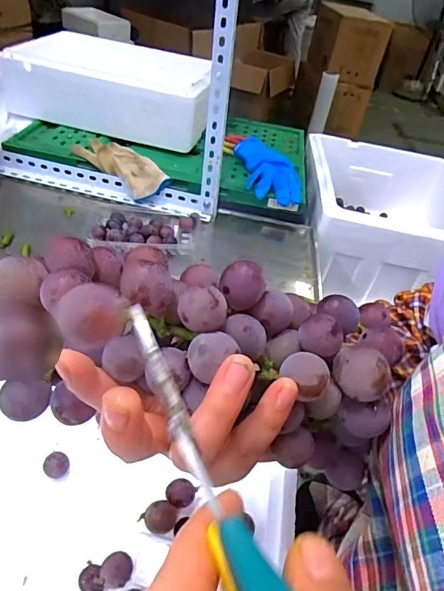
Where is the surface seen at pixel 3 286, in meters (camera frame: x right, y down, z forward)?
(-0.099, -0.004, 0.196)

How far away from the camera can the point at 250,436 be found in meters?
0.206

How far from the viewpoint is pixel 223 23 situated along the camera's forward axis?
620 mm

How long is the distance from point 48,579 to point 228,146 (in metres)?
0.817

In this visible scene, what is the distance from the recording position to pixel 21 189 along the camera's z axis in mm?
784

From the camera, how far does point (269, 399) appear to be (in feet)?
0.658

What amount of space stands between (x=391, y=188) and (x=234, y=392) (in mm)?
1084

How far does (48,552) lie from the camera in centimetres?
35.5

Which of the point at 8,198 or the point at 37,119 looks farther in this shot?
the point at 37,119

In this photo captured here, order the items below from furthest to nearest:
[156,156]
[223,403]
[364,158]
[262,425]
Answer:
[364,158] > [156,156] > [262,425] > [223,403]

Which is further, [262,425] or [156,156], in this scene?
[156,156]

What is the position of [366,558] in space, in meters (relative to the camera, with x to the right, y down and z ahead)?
(0.076, 0.138, 0.229)

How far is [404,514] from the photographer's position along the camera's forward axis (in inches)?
7.63

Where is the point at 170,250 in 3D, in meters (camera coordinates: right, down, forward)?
(-0.083, -0.072, 0.689)

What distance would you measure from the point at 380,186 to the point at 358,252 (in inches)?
15.46

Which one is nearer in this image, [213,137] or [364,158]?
[213,137]

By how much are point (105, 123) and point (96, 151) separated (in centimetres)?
9.3

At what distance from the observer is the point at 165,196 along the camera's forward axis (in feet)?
2.601

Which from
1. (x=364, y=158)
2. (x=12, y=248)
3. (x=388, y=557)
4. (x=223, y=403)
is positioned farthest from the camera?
(x=364, y=158)

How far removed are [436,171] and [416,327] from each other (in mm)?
898

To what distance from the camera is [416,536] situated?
18.2cm

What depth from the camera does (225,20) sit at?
61.6cm

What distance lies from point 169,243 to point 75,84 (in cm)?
41.2
